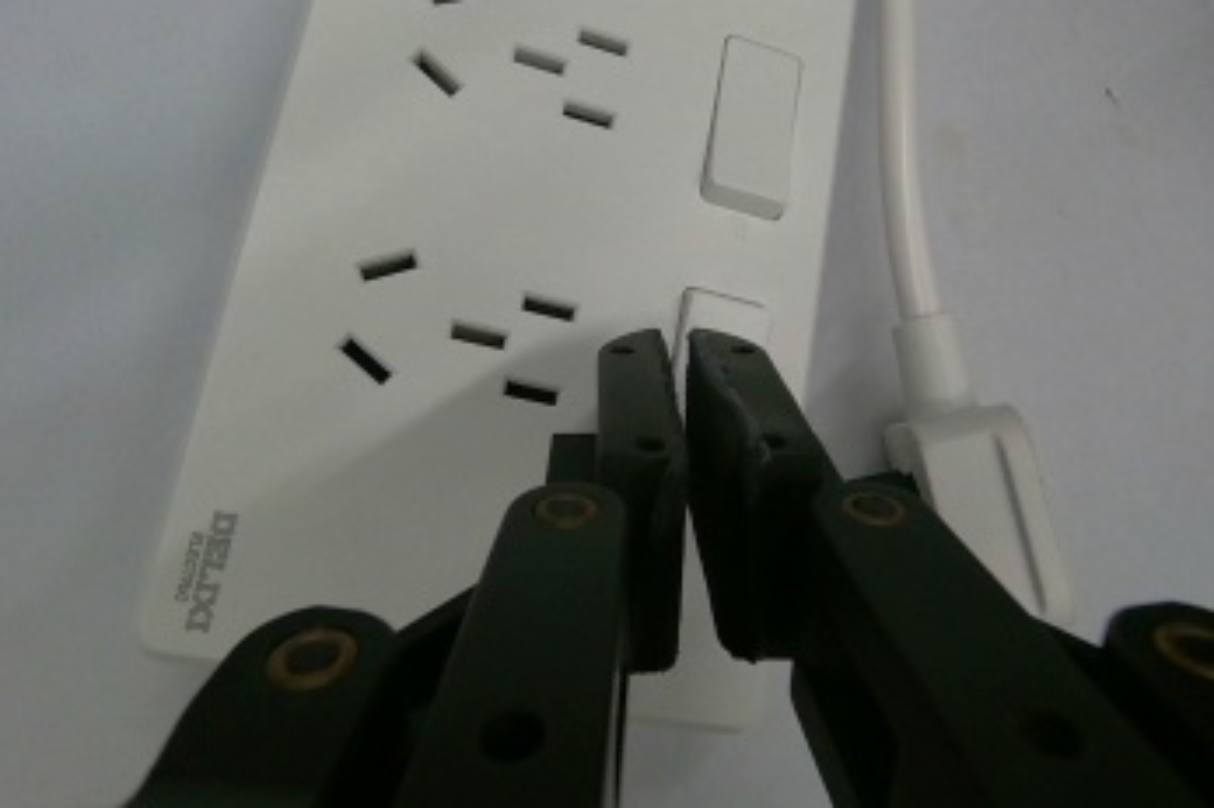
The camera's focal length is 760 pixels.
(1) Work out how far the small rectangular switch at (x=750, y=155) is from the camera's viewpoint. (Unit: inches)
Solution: 4.8 in
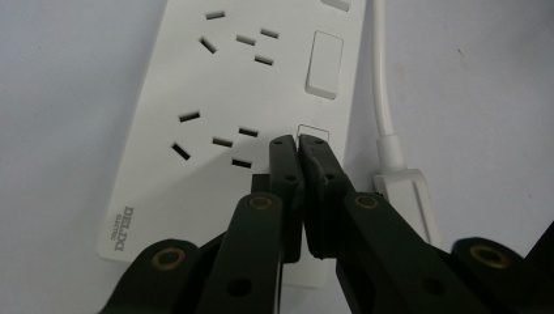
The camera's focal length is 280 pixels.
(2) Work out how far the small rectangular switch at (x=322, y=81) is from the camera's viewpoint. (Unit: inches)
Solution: 4.8 in
